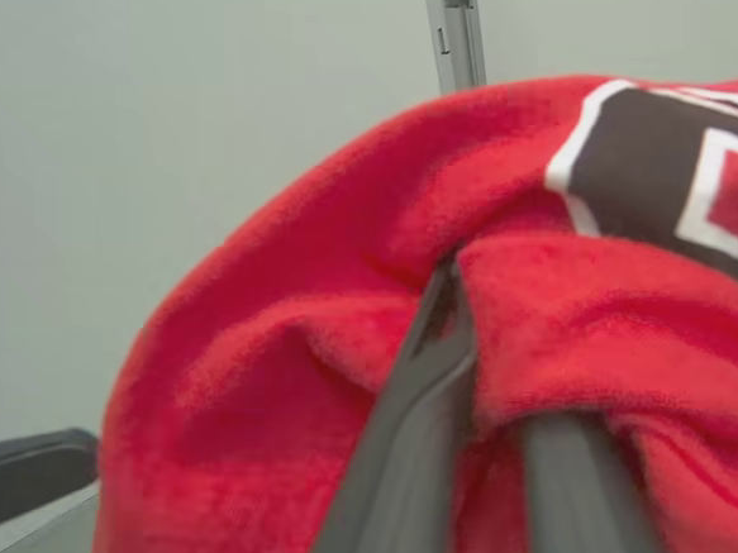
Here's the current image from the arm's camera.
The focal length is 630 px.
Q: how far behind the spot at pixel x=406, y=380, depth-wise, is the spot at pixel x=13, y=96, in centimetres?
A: 46
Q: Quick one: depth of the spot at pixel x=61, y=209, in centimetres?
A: 59
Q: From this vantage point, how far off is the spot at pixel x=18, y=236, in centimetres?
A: 58
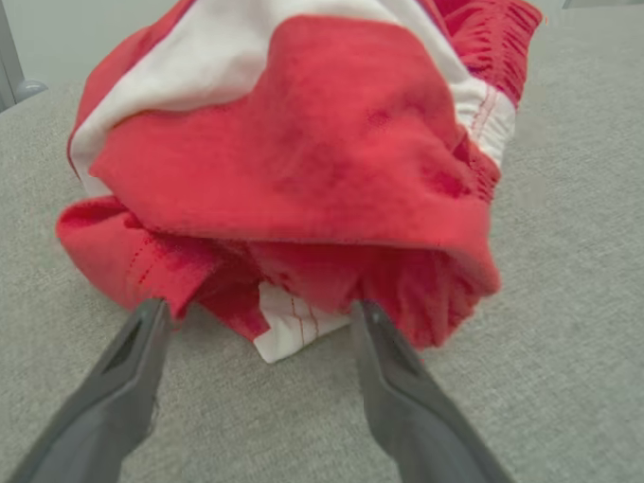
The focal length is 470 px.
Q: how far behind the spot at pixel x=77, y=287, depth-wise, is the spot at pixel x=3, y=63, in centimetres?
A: 33
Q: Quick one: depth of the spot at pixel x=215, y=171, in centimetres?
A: 12
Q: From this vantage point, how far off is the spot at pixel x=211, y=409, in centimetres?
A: 14
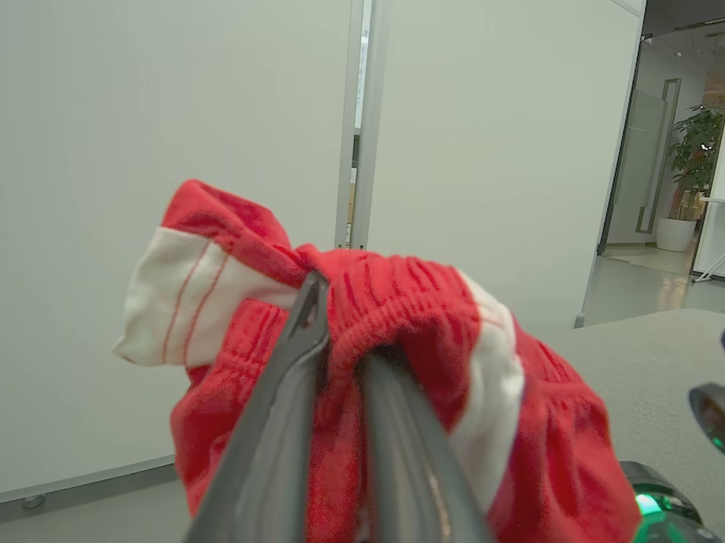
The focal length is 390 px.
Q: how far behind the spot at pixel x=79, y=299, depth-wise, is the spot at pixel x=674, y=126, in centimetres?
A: 341
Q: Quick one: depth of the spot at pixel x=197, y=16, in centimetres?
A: 59
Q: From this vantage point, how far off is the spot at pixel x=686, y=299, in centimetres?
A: 284
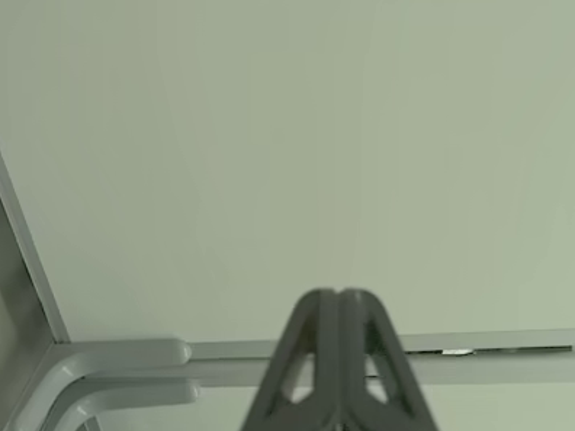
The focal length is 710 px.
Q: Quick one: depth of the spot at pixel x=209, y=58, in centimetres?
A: 74
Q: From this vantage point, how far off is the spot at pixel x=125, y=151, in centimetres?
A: 80
